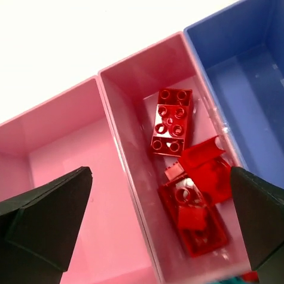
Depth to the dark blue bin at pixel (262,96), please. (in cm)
21.6 cm.
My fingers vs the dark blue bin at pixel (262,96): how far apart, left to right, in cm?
Right by 9.4 cm.
